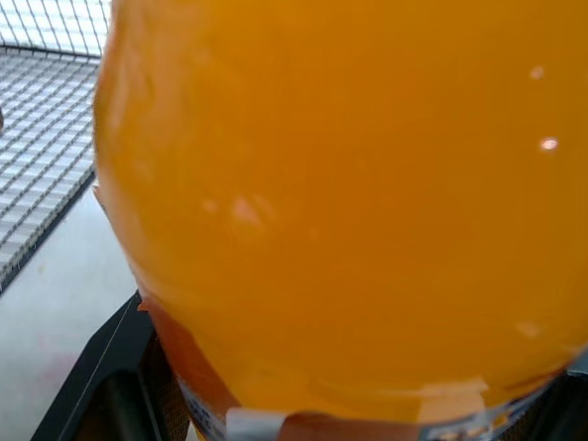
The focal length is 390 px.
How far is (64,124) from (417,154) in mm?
285

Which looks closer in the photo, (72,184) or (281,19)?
(281,19)

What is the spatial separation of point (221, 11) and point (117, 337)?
0.054 meters

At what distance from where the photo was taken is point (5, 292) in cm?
16.5

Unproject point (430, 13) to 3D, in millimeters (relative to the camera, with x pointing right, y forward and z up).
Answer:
(17, 49, 26)

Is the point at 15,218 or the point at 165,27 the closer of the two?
the point at 165,27

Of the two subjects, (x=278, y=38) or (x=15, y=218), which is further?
(x=15, y=218)

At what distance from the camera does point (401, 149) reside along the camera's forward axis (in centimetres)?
4.9

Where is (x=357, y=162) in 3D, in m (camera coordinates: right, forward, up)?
(0.008, 0.049, 0.007)

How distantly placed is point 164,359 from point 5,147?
0.810ft

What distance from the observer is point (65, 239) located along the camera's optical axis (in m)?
0.191

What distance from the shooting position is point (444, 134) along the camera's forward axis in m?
0.049

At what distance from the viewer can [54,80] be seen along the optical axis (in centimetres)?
31.0

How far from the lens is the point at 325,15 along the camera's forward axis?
0.050 m

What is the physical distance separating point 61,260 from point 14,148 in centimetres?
11.1

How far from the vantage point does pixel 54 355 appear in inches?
5.76

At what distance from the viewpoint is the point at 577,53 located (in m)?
0.049

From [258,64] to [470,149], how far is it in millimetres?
29

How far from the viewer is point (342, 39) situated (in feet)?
0.165

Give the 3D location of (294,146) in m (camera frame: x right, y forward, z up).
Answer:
(0.000, 0.050, 0.009)
